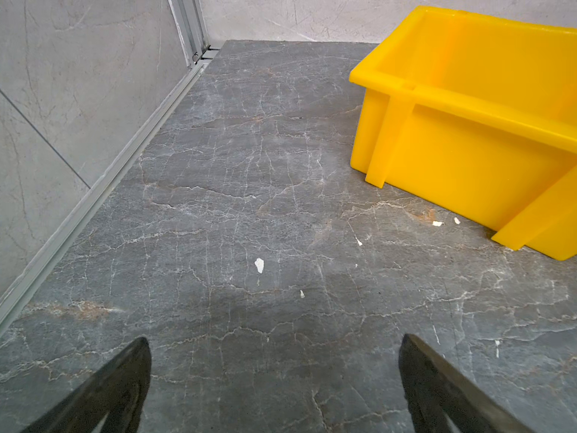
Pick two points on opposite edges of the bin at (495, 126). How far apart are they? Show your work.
Actual size ≈ 13.8 cm
Opposite edges: (483, 224), (511, 20)
Size in the image = √((511 − 483)² + (224 − 20)²) = 206 px
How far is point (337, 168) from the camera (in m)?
0.218
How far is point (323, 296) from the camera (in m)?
0.158
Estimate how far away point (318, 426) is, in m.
0.123
